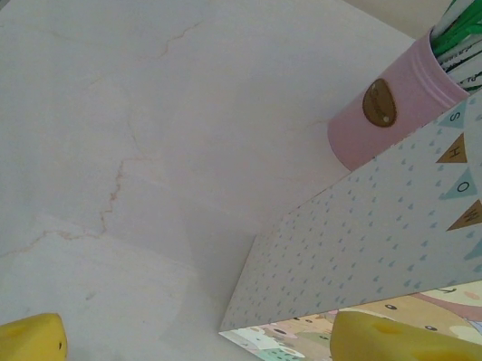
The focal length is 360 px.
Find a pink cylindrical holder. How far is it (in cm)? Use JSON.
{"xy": [414, 91], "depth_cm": 34.8}
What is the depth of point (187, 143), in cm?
39.5
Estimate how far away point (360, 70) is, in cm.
54.5
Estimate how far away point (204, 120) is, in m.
0.415
